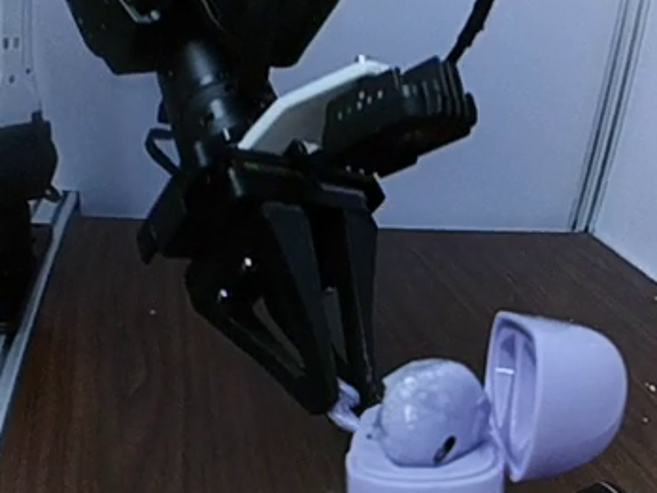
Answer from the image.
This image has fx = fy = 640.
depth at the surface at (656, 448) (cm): 44.1
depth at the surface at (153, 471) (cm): 37.9
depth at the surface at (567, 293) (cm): 68.8
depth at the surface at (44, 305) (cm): 53.0
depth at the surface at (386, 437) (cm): 7.7
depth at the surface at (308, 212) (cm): 26.3
